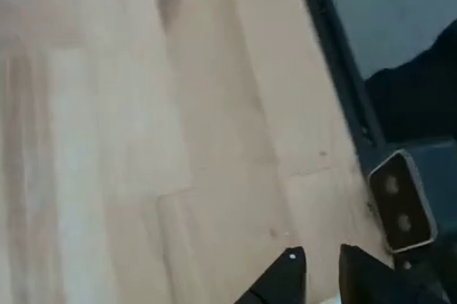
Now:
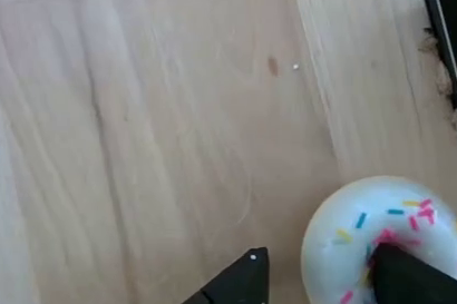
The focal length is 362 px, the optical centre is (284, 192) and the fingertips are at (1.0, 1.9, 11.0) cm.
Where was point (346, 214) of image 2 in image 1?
out of view
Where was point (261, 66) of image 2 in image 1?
[265, 235]
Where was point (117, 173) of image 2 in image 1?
[177, 296]
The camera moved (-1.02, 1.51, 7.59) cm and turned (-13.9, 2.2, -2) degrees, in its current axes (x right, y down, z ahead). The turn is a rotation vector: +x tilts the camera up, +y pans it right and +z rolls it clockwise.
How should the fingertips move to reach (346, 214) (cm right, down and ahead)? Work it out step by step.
Match in image 1: out of view, so can't triangulate
Depth by eye ≈ 9.4 cm
Right of the camera = (x - centre x) × depth / focal length = (346 - 284) × 9.4 / 362 = 1.6 cm
Down from the camera = (y - centre y) × depth / focal length = (214 - 192) × 9.4 / 362 = 0.6 cm
From the fingertips = (right, down, depth) - fingertips = (1.6, 0.6, 9.4) - (1.0, 1.9, 11.0) = (0.6, -1.3, -1.6) cm
Between the fingers? maybe
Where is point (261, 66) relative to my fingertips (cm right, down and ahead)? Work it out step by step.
Match in image 1: (265, 235)
Lens distortion: small
Corrected for the turn = (265, 235) rotated by (13.9, -2.2, 2) degrees = (251, 146)
Parallax in y = 146 - 66 = 80 px
Pixels from centre = 146 - 192 = -46 px
Depth = (focal length × move down - pixels from centre × move ahead) / parallax = (362 × 1.51 - (-46) × 7.59) / 80 = (546.62 - (-349.14)) / 80 = 895.76 / 80 = 11.2 cm
Right of the camera = (x - centre x) × depth / focal length = (261 - 284) × 11.2 / 362 = -0.7 cm
Down from the camera = (y - centre y) × depth / focal length = (66 - 192) × 11.2 / 362 = -3.9 cm
From the fingertips = (right, down, depth) - fingertips = (-0.7, -3.9, 11.2) - (1.0, 1.9, 11.0) = (-1.7, -5.8, 0.2) cm
Between the fingers? no
